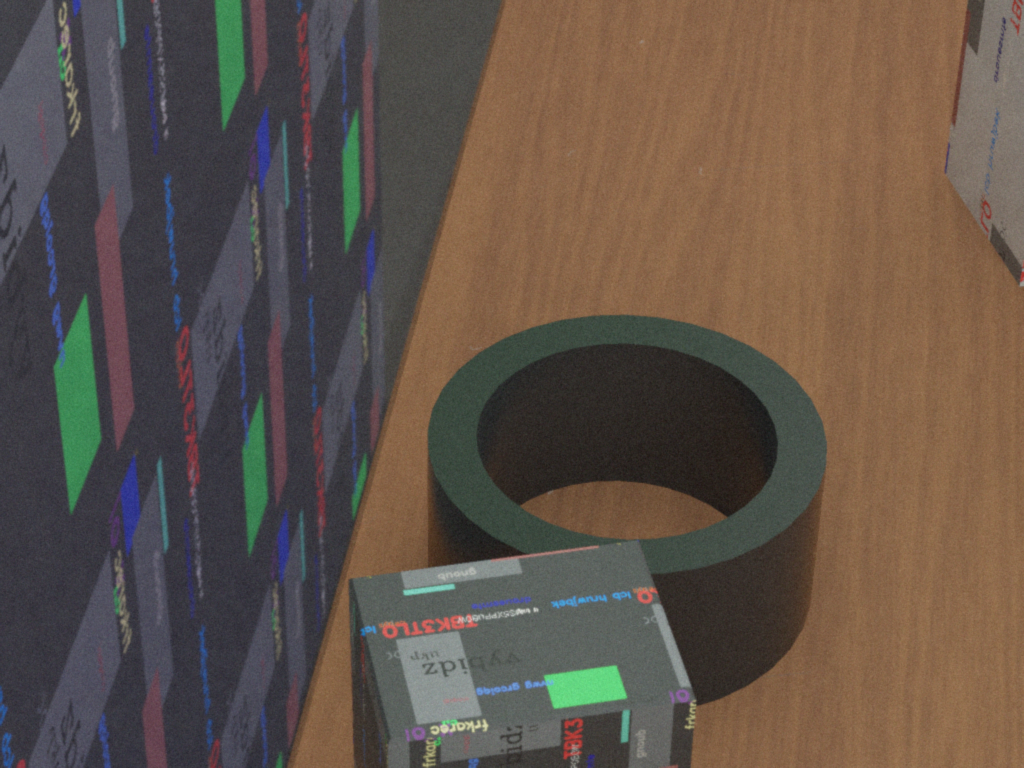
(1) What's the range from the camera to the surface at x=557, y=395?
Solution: 746 mm
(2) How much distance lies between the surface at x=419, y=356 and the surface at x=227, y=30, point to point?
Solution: 744 mm
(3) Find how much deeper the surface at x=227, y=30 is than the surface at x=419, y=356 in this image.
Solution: 710 mm
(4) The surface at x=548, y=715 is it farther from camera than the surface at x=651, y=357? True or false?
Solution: False
